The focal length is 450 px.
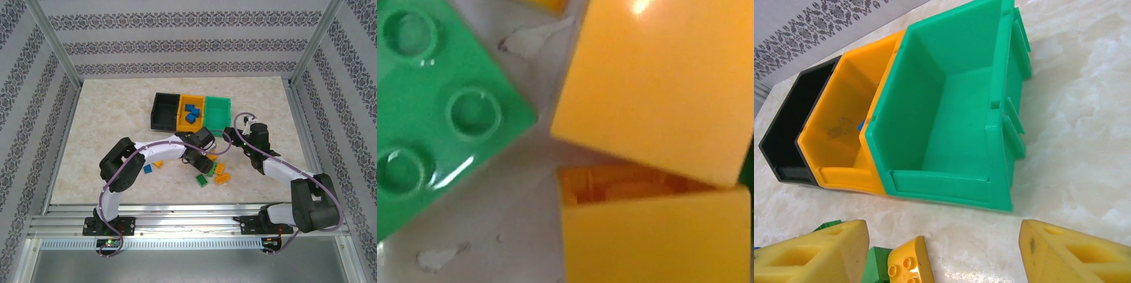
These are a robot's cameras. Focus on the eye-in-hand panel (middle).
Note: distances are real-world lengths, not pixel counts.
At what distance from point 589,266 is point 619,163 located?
1.10 inches

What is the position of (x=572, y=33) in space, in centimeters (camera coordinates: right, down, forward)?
(0.2, -2.3, 9.8)

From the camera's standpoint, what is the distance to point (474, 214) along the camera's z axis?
0.103 meters

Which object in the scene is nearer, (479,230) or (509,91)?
(509,91)

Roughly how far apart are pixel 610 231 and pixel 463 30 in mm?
42

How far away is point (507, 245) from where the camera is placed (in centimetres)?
10.4

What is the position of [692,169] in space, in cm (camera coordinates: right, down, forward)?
(2.1, 0.5, 7.1)

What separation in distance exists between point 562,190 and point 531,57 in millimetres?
32

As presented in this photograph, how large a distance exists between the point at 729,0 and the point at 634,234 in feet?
0.131

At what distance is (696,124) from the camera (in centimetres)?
7.0

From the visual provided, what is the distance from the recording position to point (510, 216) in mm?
103

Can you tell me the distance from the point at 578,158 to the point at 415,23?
43 mm

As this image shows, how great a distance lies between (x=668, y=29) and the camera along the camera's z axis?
0.068 metres

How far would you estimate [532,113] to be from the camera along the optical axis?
8.2 cm

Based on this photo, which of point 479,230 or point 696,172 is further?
point 479,230

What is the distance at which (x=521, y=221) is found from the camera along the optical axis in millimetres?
104

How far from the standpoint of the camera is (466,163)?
8.2cm

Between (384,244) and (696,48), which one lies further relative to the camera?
(384,244)

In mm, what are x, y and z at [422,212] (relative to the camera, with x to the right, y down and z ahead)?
(-31, 16, 102)

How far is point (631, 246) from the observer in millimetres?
74
